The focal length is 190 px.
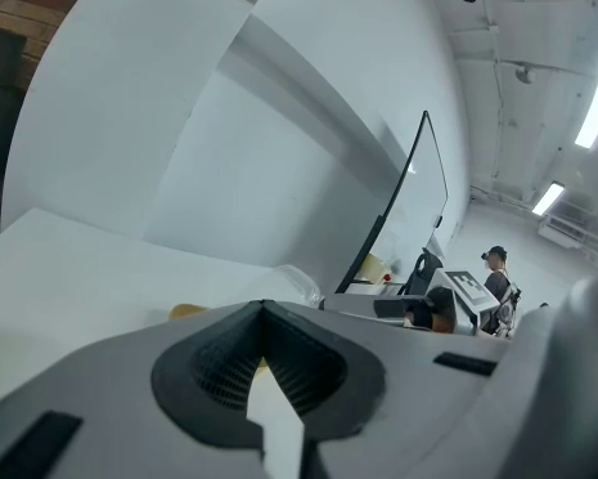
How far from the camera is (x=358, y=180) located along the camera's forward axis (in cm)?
114.3

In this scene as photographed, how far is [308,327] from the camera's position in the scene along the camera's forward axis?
0.086 meters

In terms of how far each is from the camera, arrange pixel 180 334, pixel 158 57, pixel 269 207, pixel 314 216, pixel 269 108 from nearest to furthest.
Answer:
pixel 180 334
pixel 158 57
pixel 269 108
pixel 269 207
pixel 314 216

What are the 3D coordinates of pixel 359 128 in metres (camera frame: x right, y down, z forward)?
(0.301, -0.503, 0.818)

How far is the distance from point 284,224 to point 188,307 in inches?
27.37

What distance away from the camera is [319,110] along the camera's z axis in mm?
765

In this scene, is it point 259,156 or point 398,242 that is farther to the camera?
point 398,242

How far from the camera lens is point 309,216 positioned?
40.13 inches

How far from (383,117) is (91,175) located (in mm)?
1143

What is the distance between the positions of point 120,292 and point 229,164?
1.797 feet

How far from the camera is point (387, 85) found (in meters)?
0.759

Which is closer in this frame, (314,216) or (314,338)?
(314,338)

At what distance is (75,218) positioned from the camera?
27.0 centimetres

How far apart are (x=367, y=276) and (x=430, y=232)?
1100mm

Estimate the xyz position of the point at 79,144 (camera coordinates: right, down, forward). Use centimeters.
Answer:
(-46.2, -18.8, 21.6)

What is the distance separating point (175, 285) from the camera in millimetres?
358

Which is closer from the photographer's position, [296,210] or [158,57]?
[158,57]

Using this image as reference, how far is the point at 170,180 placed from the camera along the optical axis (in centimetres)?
53.4

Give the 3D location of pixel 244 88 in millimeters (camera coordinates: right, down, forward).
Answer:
(-170, -529, 535)

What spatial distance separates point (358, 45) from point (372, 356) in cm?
97.8

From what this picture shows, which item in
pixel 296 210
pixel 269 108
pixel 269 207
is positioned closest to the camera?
pixel 269 108

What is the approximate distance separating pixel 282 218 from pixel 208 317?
836mm

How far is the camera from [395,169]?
43.20 inches
